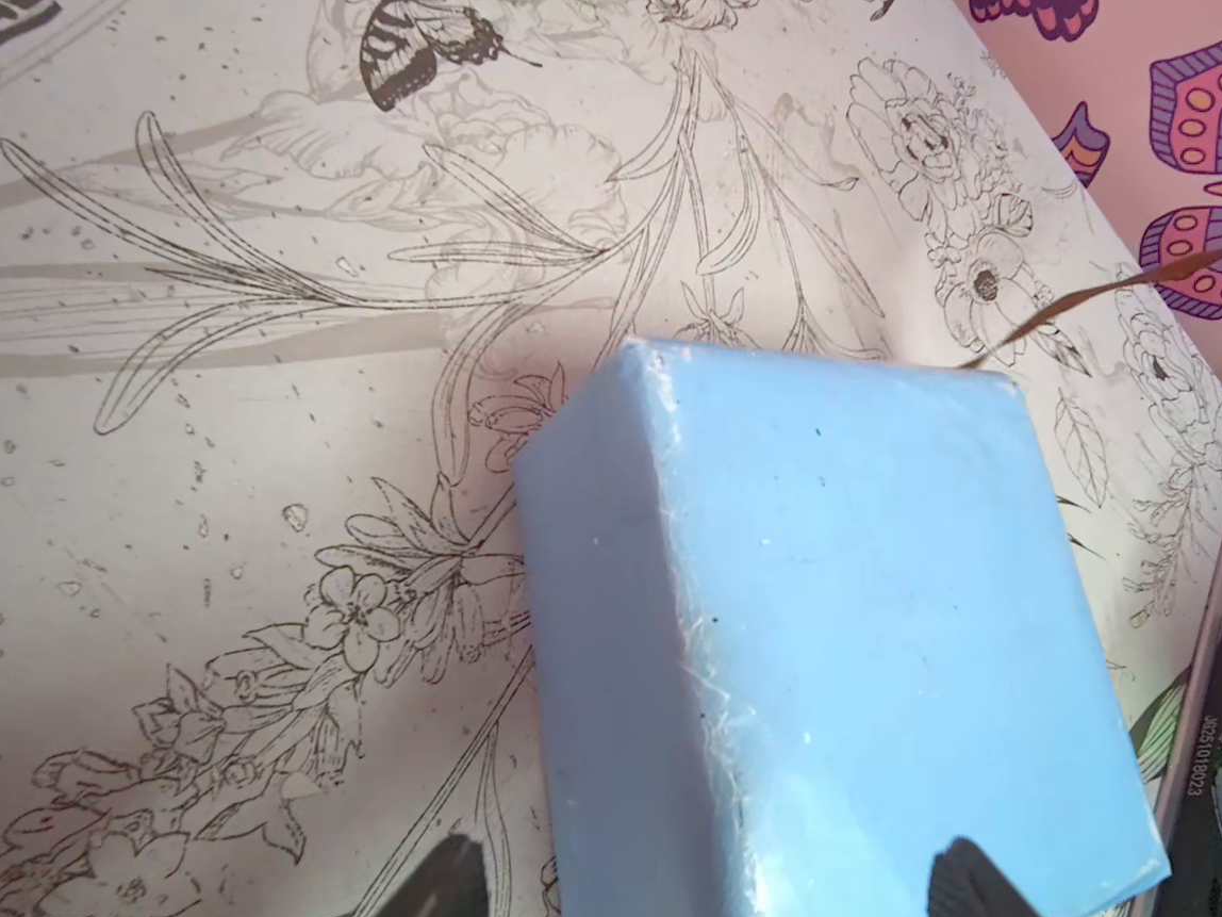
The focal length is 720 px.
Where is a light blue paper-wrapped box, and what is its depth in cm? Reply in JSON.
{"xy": [823, 655], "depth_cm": 14.5}
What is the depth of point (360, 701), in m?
0.17
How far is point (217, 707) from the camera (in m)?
0.15
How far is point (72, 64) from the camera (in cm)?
18.3
